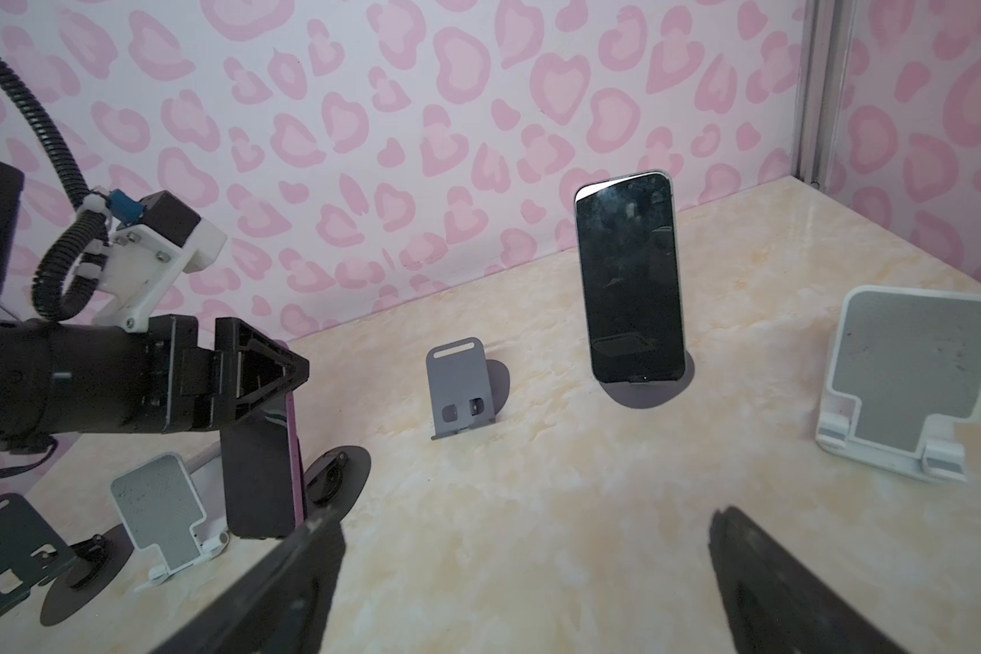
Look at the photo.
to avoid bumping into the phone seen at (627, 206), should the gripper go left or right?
left
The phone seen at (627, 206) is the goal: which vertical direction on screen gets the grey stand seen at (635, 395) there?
up
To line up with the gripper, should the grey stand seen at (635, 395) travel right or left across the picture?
left
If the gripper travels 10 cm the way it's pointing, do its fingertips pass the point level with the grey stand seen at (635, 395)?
no
